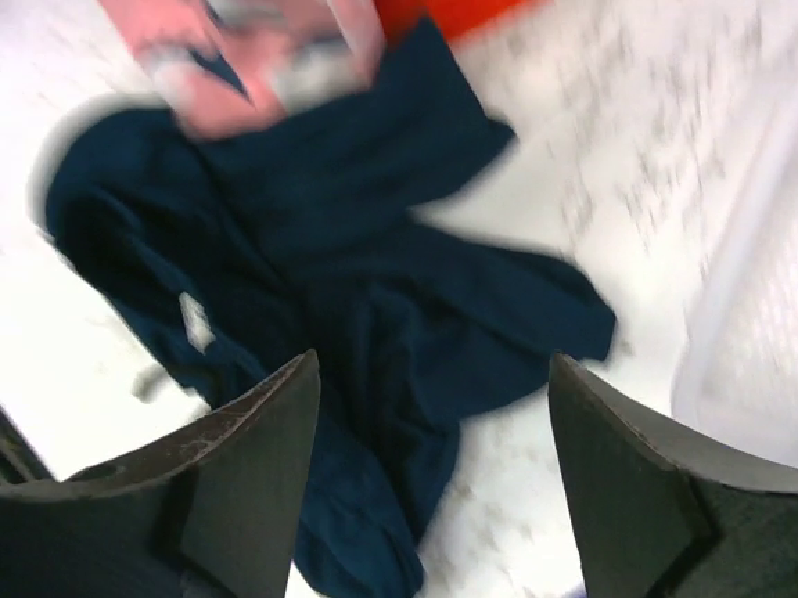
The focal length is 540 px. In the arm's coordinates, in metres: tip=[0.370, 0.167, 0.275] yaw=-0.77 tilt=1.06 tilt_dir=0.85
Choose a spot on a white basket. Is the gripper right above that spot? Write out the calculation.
White basket: pixel (776, 238)
Where the gripper would land: (464, 386)
Gap right in the picture ≈ 0.226 m
Gap up in the picture ≈ 0.105 m
Picture right, in the arm's axes = (cos(yaw), sin(yaw)) = (cos(-0.77), sin(-0.77)) = (0.718, -0.696)
Picture up, in the arm's axes = (-sin(yaw), cos(yaw)) = (0.696, 0.718)
Move = gap right × picture right + gap up × picture up = 0.226 × (0.718, -0.696) + 0.105 × (0.696, 0.718) = (0.235, -0.082) m
Target = tip + move = (0.370, 0.167) + (0.235, -0.082) = (0.605, 0.085) m
Length of the move = √(0.235² + (-0.082)²) = 0.249 m
Lined up (within 0.02 m)? 0.249 ≥ 0.02, so no
